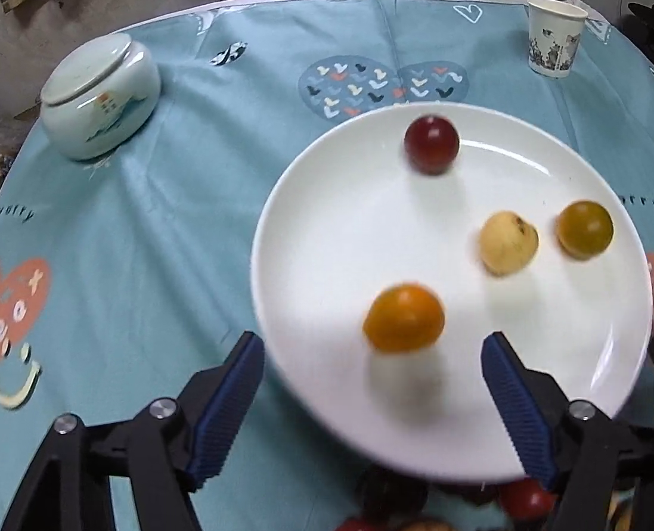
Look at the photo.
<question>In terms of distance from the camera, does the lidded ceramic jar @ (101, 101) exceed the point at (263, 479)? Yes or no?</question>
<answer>Yes.</answer>
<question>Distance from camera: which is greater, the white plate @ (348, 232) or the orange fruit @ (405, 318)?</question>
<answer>The white plate.</answer>
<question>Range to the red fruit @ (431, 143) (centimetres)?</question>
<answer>About 22.5 centimetres.</answer>
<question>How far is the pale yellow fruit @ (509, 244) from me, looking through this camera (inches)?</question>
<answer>About 7.3 inches.</answer>
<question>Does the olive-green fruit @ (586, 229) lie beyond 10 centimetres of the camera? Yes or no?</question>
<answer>Yes.</answer>
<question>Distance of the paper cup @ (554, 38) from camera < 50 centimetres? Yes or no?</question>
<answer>Yes.</answer>
